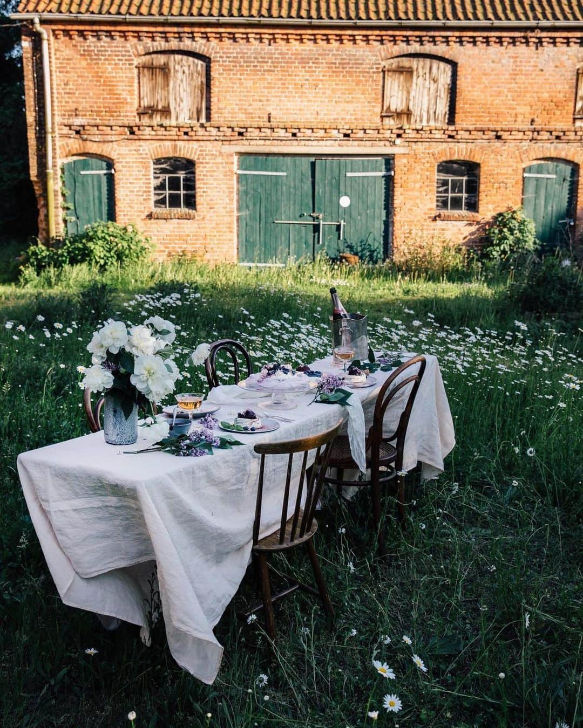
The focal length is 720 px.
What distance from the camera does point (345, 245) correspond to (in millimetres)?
15234

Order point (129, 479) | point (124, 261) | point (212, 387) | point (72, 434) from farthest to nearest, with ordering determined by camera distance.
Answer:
point (124, 261)
point (72, 434)
point (212, 387)
point (129, 479)

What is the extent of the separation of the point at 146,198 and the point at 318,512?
1157 cm

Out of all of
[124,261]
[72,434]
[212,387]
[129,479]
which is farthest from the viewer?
[124,261]

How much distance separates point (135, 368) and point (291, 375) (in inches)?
53.8

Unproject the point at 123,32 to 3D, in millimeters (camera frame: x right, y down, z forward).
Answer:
(-3300, -6520, 14078)

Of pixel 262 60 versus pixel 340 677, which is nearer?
pixel 340 677

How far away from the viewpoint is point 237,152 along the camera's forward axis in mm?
14789

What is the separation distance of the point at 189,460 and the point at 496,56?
14131mm

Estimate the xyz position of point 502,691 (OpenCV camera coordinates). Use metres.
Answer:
(0.86, 1.33, 2.92)

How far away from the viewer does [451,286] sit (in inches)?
492

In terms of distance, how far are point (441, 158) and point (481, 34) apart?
2476 millimetres

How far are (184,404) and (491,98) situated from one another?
13433mm

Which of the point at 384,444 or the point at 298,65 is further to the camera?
the point at 298,65

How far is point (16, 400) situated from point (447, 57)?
12.2 metres

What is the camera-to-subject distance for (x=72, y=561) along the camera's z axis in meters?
2.93

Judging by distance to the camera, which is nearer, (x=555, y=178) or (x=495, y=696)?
(x=495, y=696)

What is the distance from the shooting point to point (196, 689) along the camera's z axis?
2.96 metres

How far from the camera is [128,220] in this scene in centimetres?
1480

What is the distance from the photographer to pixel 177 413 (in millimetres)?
3678

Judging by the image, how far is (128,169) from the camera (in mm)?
14664

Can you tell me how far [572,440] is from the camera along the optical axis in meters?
5.18

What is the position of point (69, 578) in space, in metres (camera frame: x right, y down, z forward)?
(-0.90, 0.87, 2.92)
